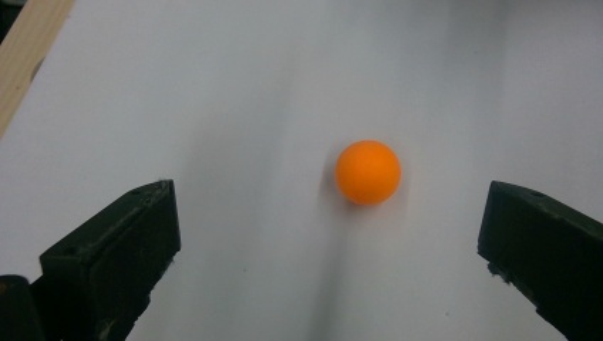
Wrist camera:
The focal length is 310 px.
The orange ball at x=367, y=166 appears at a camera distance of 17.7 cm.
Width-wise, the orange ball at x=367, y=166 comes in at 3.8 cm.
